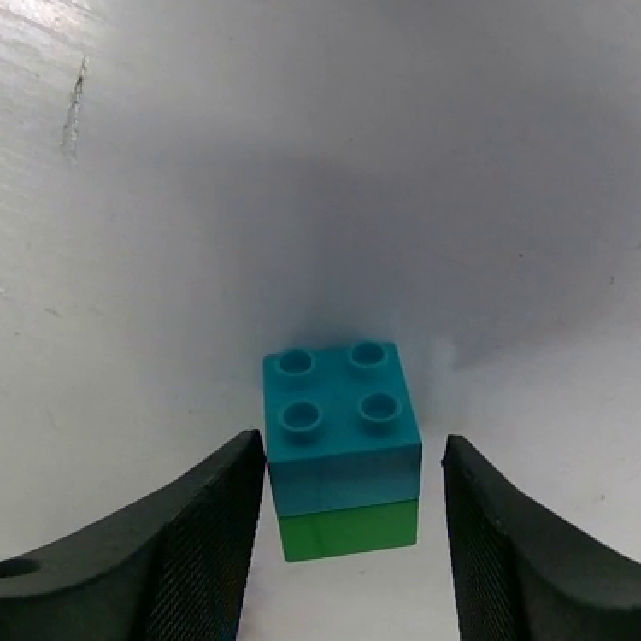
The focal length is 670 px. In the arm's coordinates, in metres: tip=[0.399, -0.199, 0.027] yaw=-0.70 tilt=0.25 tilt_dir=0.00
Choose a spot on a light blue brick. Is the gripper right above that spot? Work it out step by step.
Light blue brick: at (342, 436)
Spot straight below the gripper: (350, 442)
Offset right in the picture ≈ -0.003 m
Offset up in the picture ≈ 0.011 m
Picture right, in the arm's axes = (cos(yaw), sin(yaw)) = (cos(-0.70), sin(-0.70)) = (0.765, -0.644)
Picture up, in the arm's axes = (-sin(yaw), cos(yaw)) = (0.644, 0.765)
Move = offset right * picture right + offset up * picture up = -0.003 * (0.765, -0.644) + 0.011 * (0.644, 0.765) = (0.005, 0.010) m
New position = tip + move = (0.399, -0.199) + (0.005, 0.010) = (0.404, -0.189) m
Distance to move = sqrt(0.005^2 + 0.010^2) = 0.011 m
Lined up (within 0.02 m)? 0.011 < 0.02, so yes
